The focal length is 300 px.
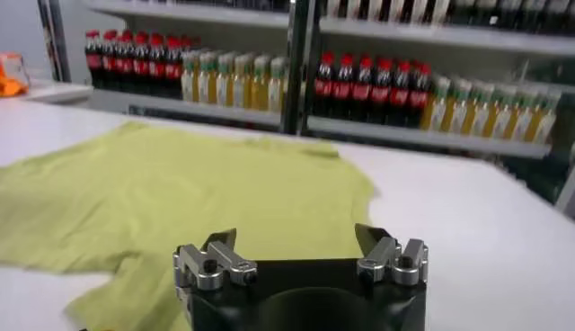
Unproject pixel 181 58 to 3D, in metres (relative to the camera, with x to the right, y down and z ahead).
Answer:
(-0.369, -0.366, 0.995)

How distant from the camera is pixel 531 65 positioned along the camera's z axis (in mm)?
997

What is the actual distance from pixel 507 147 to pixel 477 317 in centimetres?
88.2

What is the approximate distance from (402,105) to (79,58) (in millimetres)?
1306

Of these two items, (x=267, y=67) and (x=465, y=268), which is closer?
(x=465, y=268)

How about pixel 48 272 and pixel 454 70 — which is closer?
pixel 48 272

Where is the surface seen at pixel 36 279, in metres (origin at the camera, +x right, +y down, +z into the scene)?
(-0.205, 0.090, 0.235)

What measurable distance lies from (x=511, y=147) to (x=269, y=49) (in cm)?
87.3

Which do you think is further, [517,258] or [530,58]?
[530,58]

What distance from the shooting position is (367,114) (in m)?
0.955

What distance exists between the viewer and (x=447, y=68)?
1.034 m

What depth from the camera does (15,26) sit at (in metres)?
1.685

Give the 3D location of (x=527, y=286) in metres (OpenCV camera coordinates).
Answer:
(0.231, 0.116, 0.284)

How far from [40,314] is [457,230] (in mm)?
413

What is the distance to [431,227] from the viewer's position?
1.184 feet

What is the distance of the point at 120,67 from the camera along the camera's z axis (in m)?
0.996

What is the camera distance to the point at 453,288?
0.271 meters

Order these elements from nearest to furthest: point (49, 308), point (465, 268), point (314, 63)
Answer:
point (49, 308) → point (465, 268) → point (314, 63)

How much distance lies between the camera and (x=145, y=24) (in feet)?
3.576

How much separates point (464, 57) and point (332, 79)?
490 mm

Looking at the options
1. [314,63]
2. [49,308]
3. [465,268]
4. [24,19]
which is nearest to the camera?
[49,308]

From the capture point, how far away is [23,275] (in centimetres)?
23.7

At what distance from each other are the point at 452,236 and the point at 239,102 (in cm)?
78.4
